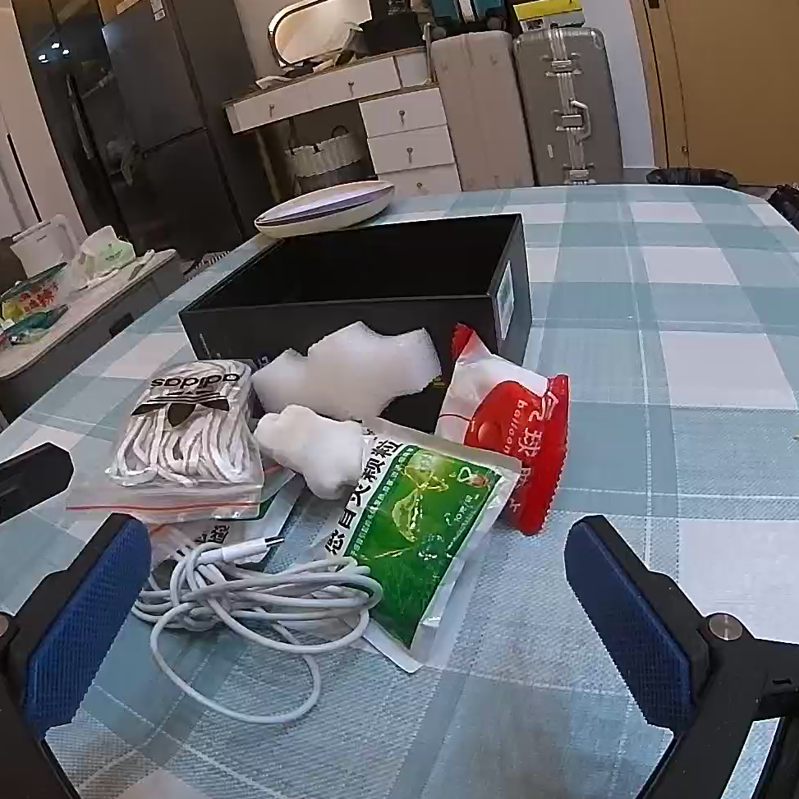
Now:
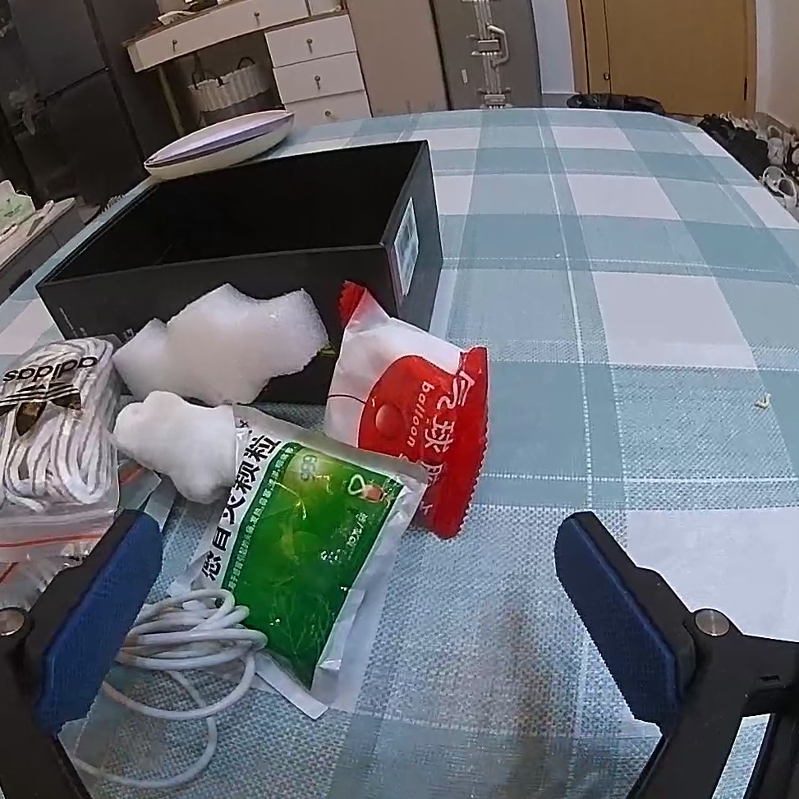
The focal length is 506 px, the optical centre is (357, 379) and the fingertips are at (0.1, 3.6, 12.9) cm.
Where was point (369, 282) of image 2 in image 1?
[476, 326]
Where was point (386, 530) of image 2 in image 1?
[486, 511]
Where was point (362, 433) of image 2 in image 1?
[466, 444]
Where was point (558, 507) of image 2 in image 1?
[622, 514]
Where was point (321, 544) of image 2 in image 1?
[431, 524]
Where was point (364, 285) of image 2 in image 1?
[472, 327]
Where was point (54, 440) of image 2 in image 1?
[205, 432]
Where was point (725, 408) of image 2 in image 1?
[768, 440]
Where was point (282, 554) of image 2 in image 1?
[397, 531]
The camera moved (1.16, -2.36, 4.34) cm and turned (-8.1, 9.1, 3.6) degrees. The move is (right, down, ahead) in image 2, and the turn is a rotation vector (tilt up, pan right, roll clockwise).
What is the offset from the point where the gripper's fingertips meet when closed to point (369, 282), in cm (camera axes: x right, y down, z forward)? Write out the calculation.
In image 1: (476, 326)
Lens distortion: small
Without the rotation = (476, 326) rotated by (8.1, -9.1, -3.6) degrees = (390, 249)
Shift in y = 249 - 282 = -33 px
Pixels from centre = 249 - 379 = -130 px
Depth = (focal length * move down - pixels from centre * move ahead) / shift = (506 * (-2.36) - (-130) * 4.34) / (-33) = (-1194.16 - (-564.2)) / (-33) = -629.96 / (-33) = 19.1 cm
Right of the camera = (x - centre x) * depth / focal length = (369 - 357) * 19.1 / 506 = 0.5 cm
Down from the camera = (y - centre y) * depth / focal length = (282 - 379) * 19.1 / 506 = -3.7 cm
From the fingertips = (right, down, depth) - fingertips = (0.5, -3.7, 19.1) - (0.1, 3.6, 12.9) = (0.4, -7.3, 6.2) cm
Would the fingertips close on that exact spot? no
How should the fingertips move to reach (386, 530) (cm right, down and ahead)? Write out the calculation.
In image 1: (486, 511)
Lens distortion: small
Without the rotation = (486, 511) rotated by (8.1, -9.1, -3.6) degrees = (406, 429)
Shift in y = 429 - 530 = -101 px
Pixels from centre = 429 - 379 = 50 px
Depth = (focal length * move down - pixels from centre * move ahead) / shift = (506 * (-2.36) - 50 * 4.34) / (-101) = (-1194.16 - 217) / (-101) = -1411.16 / (-101) = 14.0 cm
Right of the camera = (x - centre x) * depth / focal length = (386 - 357) * 14.0 / 506 = 0.8 cm
Down from the camera = (y - centre y) * depth / focal length = (530 - 379) * 14.0 / 506 = 4.2 cm
From the fingertips = (right, down, depth) - fingertips = (0.8, 4.2, 14.0) - (0.1, 3.6, 12.9) = (0.7, 0.6, 1.1) cm
Would the fingertips close on that exact spot? maybe
